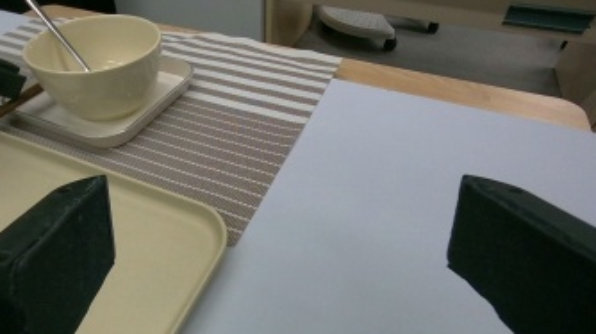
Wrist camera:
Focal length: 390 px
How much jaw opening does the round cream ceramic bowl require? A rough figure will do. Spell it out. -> one hundred three millimetres
